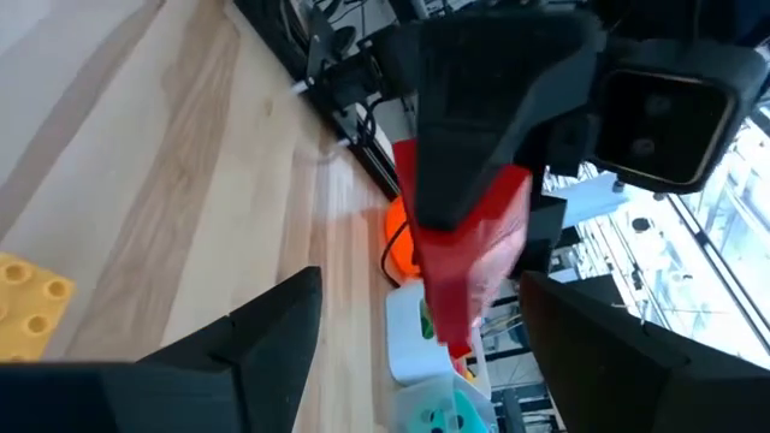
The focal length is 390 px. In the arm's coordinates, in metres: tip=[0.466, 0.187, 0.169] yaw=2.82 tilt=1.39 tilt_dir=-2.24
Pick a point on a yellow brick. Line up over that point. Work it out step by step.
Yellow brick: at (36, 292)
Spot straight below the gripper: (423, 284)
Error right in the image ≈ -0.035 m
Error up in the image ≈ 0.029 m (measured parallel to the ground, though from here the point appears below the landing spot)
Image right, in the arm's axes = (cos(yaw), sin(yaw)) = (cos(2.82), sin(2.82)) = (-0.949, 0.316)
Image up, in the arm's axes = (-sin(yaw), cos(yaw)) = (-0.316, -0.949)
Move = error right × image right + error up × image up = -0.035 × (-0.949, 0.316) + 0.029 × (-0.316, -0.949) = (0.024, -0.039) m
New position = tip + move = (0.466, 0.187) + (0.024, -0.039) = (0.490, 0.148) m
Length of the move = √(0.024² + (-0.039)²) = 0.046 m
Lined up before the move (within 0.02 m)? 0.046 ≥ 0.02, so no
